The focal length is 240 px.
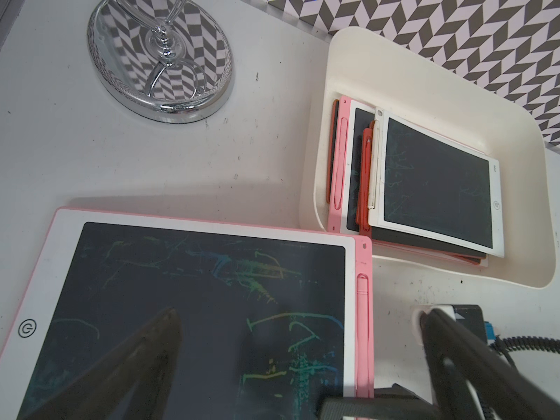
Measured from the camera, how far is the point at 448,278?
0.370 meters

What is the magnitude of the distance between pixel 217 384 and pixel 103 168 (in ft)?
0.790

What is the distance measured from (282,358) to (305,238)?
0.092 metres

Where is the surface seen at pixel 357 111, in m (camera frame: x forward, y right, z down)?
(0.348, 0.114, -0.135)

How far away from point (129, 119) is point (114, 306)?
8.01 inches

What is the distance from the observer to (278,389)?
6.92 inches

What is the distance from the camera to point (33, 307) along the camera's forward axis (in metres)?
0.174

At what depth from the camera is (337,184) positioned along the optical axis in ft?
1.049

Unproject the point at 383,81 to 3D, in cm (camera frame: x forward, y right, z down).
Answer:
(37.0, 16.1, -18.6)

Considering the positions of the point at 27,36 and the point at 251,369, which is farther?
the point at 27,36

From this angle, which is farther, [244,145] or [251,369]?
[244,145]

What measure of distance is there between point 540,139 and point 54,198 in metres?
0.667

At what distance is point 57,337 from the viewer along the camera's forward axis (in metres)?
0.173

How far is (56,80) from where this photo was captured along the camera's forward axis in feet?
0.879

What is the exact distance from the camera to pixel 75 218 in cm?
19.9

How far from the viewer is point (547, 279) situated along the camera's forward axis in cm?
32.9

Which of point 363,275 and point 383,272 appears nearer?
point 363,275

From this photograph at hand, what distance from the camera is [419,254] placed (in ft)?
1.154

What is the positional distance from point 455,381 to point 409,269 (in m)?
0.304

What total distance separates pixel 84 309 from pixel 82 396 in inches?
6.59

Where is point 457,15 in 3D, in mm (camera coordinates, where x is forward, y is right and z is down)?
(338, 249, -256)
